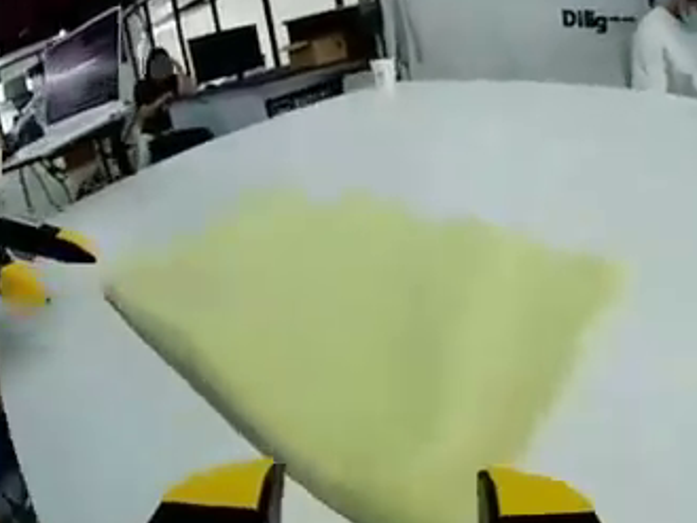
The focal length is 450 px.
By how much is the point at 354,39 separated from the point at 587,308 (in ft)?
9.805

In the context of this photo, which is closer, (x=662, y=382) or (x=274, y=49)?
(x=662, y=382)

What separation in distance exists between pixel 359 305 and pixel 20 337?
0.323 metres

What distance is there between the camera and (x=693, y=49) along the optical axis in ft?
3.459

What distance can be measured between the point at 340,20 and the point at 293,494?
3840 millimetres

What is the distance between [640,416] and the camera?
0.542ft

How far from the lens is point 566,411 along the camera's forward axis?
0.180 m

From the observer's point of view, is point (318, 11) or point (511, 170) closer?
point (511, 170)

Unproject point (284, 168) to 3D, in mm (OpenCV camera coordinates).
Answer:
(-90, -131, 618)

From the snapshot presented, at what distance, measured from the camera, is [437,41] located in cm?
272.0

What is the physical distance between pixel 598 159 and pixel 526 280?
0.292m

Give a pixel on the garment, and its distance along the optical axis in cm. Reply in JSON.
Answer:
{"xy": [373, 341], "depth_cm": 25.3}

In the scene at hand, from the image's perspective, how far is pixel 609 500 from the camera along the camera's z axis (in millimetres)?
135

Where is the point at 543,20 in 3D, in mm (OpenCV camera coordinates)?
(1195, -1512, 2296)

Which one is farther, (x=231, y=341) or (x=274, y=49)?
(x=274, y=49)

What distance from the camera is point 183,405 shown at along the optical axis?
9.10 inches

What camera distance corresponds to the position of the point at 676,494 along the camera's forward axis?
0.125m

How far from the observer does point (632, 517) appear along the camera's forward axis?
12.5 cm
